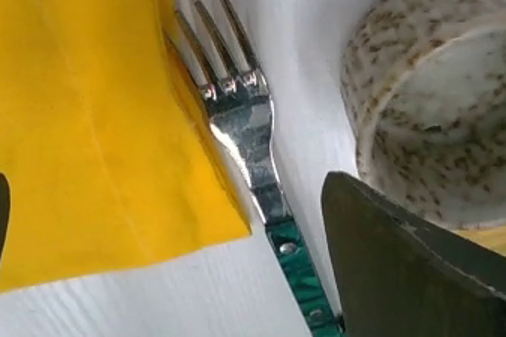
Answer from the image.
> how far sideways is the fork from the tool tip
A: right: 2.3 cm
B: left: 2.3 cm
A: right: 2.3 cm
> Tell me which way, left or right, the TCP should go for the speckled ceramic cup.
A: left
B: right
B: right
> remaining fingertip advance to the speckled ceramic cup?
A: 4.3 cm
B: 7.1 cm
A: 4.3 cm
